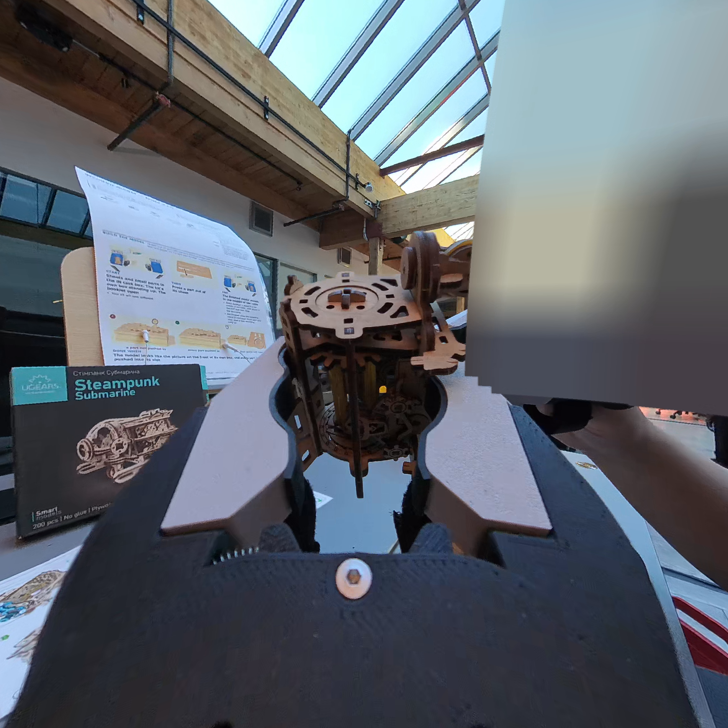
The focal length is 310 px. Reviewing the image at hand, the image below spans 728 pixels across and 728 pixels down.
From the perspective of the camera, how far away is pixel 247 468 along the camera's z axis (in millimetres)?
73

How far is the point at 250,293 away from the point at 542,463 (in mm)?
659

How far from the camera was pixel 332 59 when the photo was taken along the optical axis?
12.391 ft

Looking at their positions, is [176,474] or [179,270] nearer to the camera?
[176,474]

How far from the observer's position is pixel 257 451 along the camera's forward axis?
0.253 feet

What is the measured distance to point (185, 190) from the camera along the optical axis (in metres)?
3.94

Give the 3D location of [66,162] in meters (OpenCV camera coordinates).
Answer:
(-2.914, -1.966, 3.012)

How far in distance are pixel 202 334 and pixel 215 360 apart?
2.05 inches

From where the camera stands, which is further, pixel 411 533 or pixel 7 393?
pixel 7 393

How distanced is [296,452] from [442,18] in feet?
18.94

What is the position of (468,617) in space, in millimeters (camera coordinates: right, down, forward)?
(16, 38, 46)

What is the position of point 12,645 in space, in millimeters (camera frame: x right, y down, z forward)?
(-237, 190, 207)

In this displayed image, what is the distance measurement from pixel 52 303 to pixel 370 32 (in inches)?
180.19

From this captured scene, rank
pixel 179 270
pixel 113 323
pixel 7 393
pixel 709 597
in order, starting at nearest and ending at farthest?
pixel 113 323 → pixel 179 270 → pixel 7 393 → pixel 709 597

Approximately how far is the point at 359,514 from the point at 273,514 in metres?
0.35

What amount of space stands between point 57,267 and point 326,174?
10.533 feet

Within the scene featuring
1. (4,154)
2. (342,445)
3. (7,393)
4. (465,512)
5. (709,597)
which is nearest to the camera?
(465,512)

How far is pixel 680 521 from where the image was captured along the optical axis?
9.91 inches

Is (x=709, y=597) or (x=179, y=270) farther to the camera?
(x=709, y=597)

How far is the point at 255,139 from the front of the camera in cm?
334.0

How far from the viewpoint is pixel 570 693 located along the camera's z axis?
0.04 m

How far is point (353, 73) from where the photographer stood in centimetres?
397.5

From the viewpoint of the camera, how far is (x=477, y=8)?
3.82 meters
